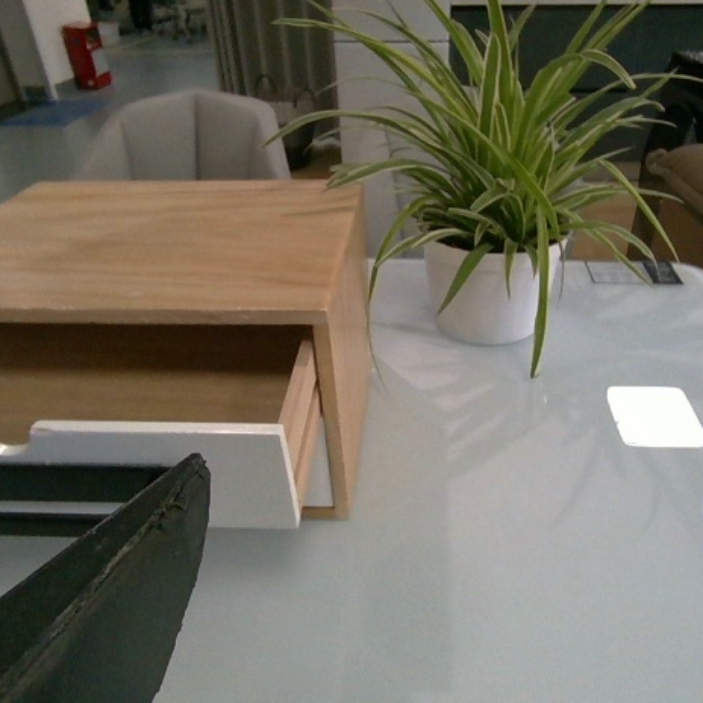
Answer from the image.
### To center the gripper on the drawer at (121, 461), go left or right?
Left for the drawer at (121, 461).

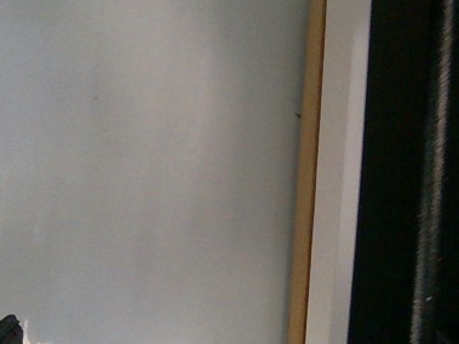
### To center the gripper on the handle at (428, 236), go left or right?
Right for the handle at (428, 236).

